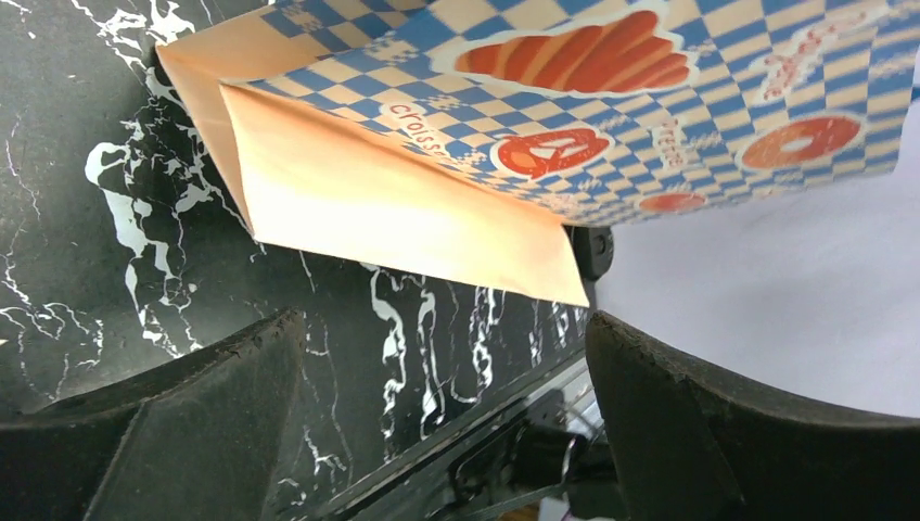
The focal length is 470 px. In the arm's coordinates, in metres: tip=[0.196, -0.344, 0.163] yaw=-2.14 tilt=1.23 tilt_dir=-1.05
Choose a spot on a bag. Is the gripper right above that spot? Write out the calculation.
Bag: at (426, 129)
Where the gripper would land: (214, 319)
Gap right in the image ≈ 0.030 m
Gap up in the image ≈ 0.081 m
Image right, in the arm's axes = (cos(yaw), sin(yaw)) = (cos(-2.14), sin(-2.14)) = (-0.539, -0.842)
Image up, in the arm's axes = (-sin(yaw), cos(yaw)) = (0.842, -0.539)
Move = gap right · image right + gap up · image up = 0.030 · (-0.539, -0.842) + 0.081 · (0.842, -0.539) = (0.052, -0.069) m
Goal = tip + move = (0.196, -0.344) + (0.052, -0.069) = (0.248, -0.413) m
Length of the move = √(0.052² + (-0.069)²) = 0.086 m
Lined up (within 0.02 m)? 0.086 ≥ 0.02, so no
